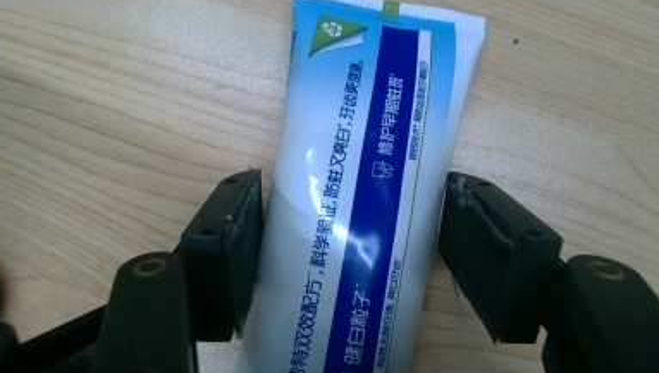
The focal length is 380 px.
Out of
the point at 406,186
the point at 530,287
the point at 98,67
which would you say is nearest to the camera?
the point at 530,287

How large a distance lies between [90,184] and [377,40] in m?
0.094

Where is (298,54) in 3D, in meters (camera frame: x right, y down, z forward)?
(-0.009, -0.037, 0.103)

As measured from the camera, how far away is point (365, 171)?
0.298ft

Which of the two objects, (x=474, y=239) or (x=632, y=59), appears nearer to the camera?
(x=474, y=239)

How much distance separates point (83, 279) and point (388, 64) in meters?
0.105

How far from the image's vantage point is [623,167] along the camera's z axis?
117mm

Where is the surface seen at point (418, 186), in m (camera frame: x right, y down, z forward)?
(0.022, 0.000, 0.092)

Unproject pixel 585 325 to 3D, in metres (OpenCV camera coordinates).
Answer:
(0.039, 0.021, 0.057)

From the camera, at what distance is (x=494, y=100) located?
4.64 inches

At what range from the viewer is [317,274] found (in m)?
0.086

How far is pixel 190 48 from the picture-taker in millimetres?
116

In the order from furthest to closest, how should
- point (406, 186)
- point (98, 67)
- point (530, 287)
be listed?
1. point (98, 67)
2. point (406, 186)
3. point (530, 287)

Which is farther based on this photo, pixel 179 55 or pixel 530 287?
pixel 179 55

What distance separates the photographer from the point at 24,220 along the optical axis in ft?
0.353

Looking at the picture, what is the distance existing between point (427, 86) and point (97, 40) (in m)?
0.102

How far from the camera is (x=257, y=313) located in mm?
78

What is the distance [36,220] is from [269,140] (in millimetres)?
72

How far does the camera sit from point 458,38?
0.359ft

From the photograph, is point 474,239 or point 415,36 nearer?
point 474,239

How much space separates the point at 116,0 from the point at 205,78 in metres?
0.039

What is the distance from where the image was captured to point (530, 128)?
0.384 ft

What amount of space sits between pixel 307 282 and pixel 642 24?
136mm
